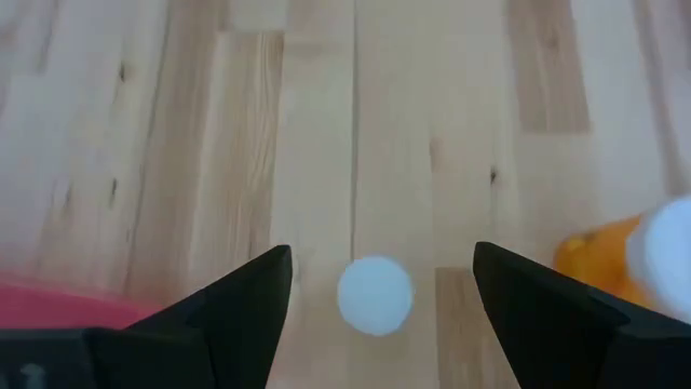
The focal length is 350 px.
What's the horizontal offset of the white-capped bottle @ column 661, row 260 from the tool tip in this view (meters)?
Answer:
Roughly 0.093 meters to the right for the white-capped bottle @ column 661, row 260.
